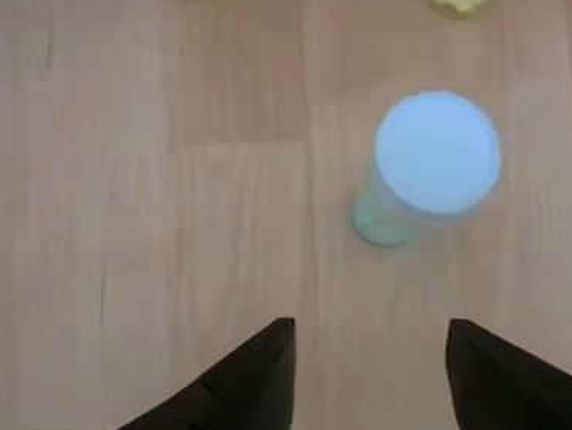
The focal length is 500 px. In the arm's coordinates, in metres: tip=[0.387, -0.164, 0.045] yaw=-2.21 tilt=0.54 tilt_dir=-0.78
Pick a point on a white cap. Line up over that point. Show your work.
White cap: at (432, 166)
Where the gripper would land: (345, 351)
Gap right in the picture: about 0.011 m
Gap up in the picture: about 0.037 m
Picture right, in the arm's axes = (cos(yaw), sin(yaw)) = (cos(-2.21), sin(-2.21)) = (-0.597, -0.803)
Picture up, in the arm's axes = (-sin(yaw), cos(yaw)) = (0.803, -0.597)
Move = gap right * picture right + gap up * picture up = 0.011 * (-0.597, -0.803) + 0.037 * (0.803, -0.597) = (0.023, -0.031) m
Goal = tip + move = (0.387, -0.164) + (0.023, -0.031) = (0.410, -0.195) m
Length of the move = sqrt(0.023^2 + (-0.031)^2) = 0.039 m
Already lined up (within 0.02 m)? 0.039 >= 0.02, so no
